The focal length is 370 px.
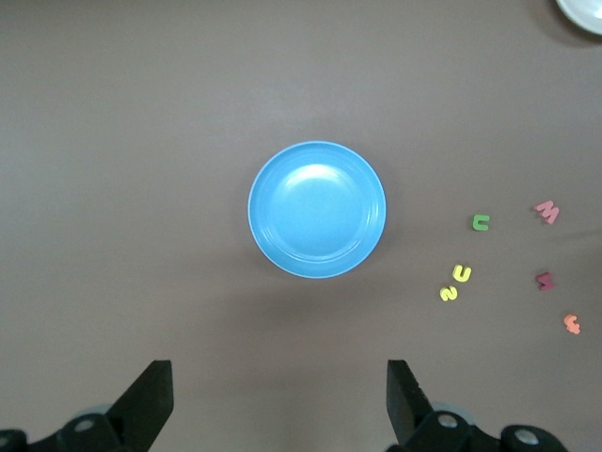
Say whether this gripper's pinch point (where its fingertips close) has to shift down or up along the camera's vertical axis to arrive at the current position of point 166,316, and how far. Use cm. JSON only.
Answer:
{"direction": "down", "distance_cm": 7.5}

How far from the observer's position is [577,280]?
22.28 inches

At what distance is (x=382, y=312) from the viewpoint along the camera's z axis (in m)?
0.573

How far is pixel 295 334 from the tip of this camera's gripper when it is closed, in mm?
427

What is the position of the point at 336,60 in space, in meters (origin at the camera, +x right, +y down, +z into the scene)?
(0.046, -0.240, 0.514)

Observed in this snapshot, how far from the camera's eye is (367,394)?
1.948 feet

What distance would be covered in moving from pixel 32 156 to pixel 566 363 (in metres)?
0.893

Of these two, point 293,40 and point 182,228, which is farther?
point 182,228

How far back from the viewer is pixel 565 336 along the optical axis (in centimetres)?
58.1

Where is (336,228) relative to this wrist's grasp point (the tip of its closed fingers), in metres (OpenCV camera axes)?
(0.058, -0.065, 0.380)

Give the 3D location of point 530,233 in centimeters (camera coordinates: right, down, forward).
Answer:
(34.8, 0.4, 55.4)

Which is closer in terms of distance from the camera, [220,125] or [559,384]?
[220,125]

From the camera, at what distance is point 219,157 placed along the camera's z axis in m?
0.535

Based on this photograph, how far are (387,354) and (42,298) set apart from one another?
0.553m

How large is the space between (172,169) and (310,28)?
0.283 m

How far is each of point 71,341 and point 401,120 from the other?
61.7cm

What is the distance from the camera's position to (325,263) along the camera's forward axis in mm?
546

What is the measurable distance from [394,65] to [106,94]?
1.362 ft

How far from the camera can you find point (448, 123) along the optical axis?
20.81 inches

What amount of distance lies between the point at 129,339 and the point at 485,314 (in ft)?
1.868

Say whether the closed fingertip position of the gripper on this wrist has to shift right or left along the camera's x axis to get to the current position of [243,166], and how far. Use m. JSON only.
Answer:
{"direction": "left", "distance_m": 0.079}

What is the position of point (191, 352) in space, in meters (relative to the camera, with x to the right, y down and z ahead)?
(-0.181, 0.197, 0.583)

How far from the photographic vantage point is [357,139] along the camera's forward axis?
1.745 ft

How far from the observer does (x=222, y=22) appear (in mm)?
506

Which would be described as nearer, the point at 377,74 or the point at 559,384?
the point at 377,74
